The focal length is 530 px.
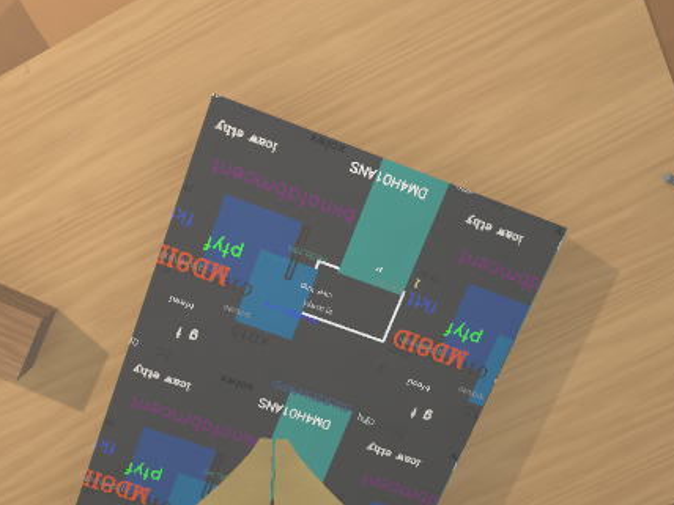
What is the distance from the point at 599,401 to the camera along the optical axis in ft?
0.946

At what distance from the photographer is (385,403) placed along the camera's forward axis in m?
0.253

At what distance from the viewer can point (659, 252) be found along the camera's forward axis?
0.908 ft

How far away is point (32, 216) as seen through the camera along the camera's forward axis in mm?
236

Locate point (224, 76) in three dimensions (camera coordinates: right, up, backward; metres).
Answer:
(-0.052, 0.079, -0.236)

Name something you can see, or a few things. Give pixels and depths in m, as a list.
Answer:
- book [307, 335]: 0.242 m

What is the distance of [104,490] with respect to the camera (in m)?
0.244

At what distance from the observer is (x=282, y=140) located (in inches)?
8.87

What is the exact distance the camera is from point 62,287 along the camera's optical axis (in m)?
0.244

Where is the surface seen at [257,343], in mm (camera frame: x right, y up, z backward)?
(-38, -42, -240)

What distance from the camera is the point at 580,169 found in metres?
0.264
